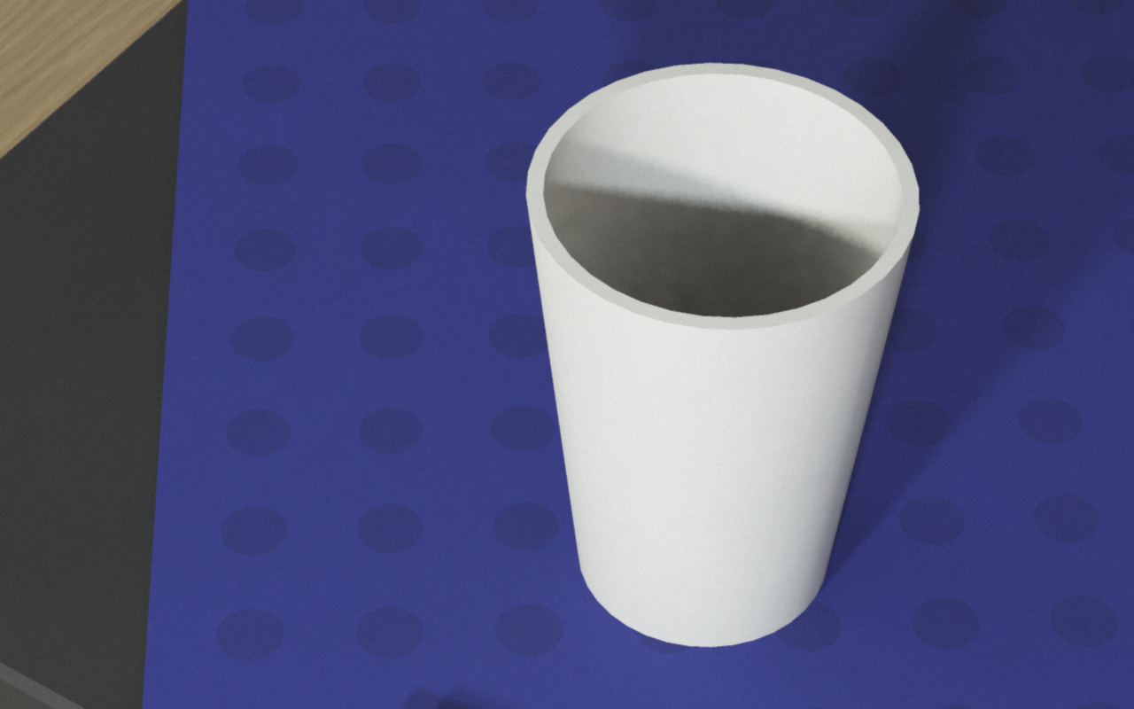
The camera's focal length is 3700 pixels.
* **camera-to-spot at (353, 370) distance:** 76.0 cm
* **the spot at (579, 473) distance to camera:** 68.9 cm
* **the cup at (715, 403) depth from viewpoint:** 64.9 cm
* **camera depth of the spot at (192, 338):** 76.6 cm
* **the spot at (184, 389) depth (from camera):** 75.5 cm
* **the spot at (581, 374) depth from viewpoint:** 66.2 cm
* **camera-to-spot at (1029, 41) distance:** 83.6 cm
